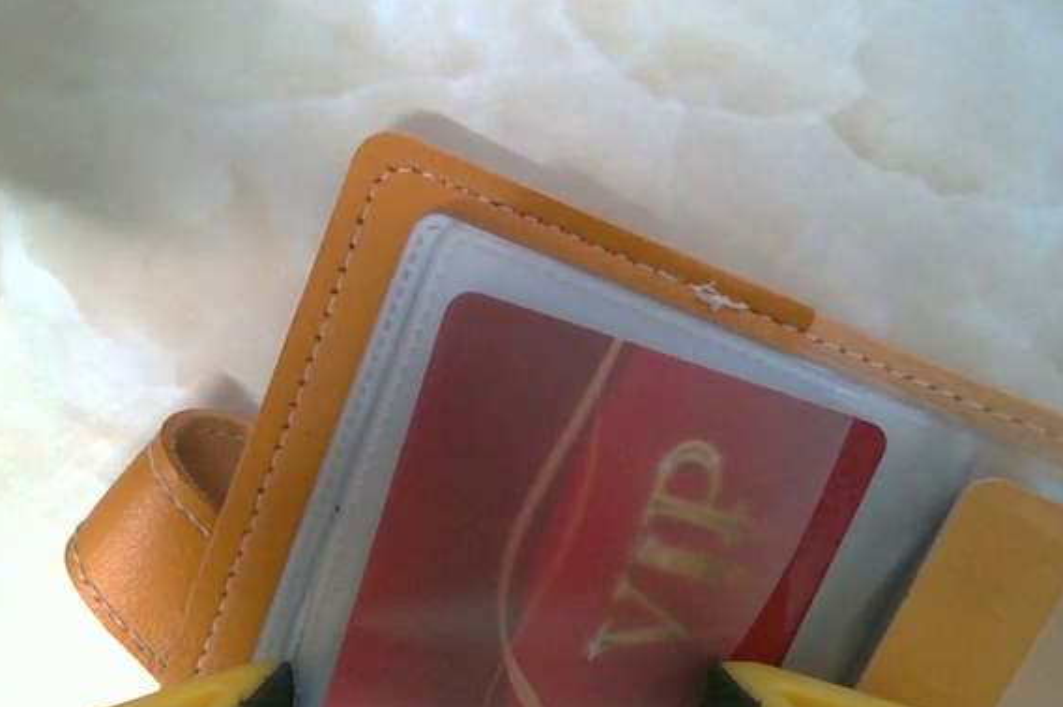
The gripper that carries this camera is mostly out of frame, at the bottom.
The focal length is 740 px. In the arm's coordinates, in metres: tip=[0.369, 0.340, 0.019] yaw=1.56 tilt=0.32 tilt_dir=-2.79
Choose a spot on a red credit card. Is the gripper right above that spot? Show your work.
Red credit card: pixel (554, 582)
Going straight down, the gripper lands at: (503, 699)
Offset right in the image: about 0.006 m
Offset up in the image: about 0.018 m
Image right, in the arm's axes = (cos(yaw), sin(yaw)) = (cos(1.56), sin(1.56)) = (0.011, 1.000)
Image up, in the arm's axes = (-sin(yaw), cos(yaw)) = (-1.000, 0.011)
Move = offset right * image right + offset up * image up = 0.006 * (0.011, 1.000) + 0.018 * (-1.000, 0.011) = (-0.018, 0.006) m
Goal = tip + move = (0.369, 0.340) + (-0.018, 0.006) = (0.351, 0.346) m
Length of the move = sqrt((-0.018)^2 + 0.006^2) = 0.019 m
Lined up (within 0.02 m)? 0.019 < 0.02, so yes
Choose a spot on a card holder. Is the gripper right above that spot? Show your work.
Card holder: pixel (320, 376)
Going straight down, the gripper lands at: (503, 699)
Offset right in the image: about -0.021 m
Offset up in the image: about 0.041 m
Image right, in the arm's axes = (cos(yaw), sin(yaw)) = (cos(1.56), sin(1.56)) = (0.011, 1.000)
Image up, in the arm's axes = (-sin(yaw), cos(yaw)) = (-1.000, 0.011)
Move = offset right * image right + offset up * image up = -0.021 * (0.011, 1.000) + 0.041 * (-1.000, 0.011) = (-0.041, -0.021) m
Goal = tip + move = (0.369, 0.340) + (-0.041, -0.021) = (0.328, 0.319) m
Length of the move = sqrt((-0.041)^2 + (-0.021)^2) = 0.046 m
Lined up (within 0.02 m)? 0.046 >= 0.02, so no
